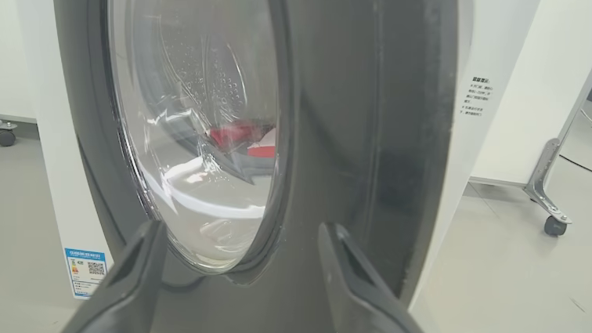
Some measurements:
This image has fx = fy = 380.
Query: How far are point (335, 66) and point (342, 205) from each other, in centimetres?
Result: 4.2 centimetres
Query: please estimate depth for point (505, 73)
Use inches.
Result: 18.7 inches
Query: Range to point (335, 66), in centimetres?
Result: 11.2 centimetres
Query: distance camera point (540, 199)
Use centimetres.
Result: 123.1 centimetres
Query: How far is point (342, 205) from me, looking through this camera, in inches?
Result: 4.8 inches
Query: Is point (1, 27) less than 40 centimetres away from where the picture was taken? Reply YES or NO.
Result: NO
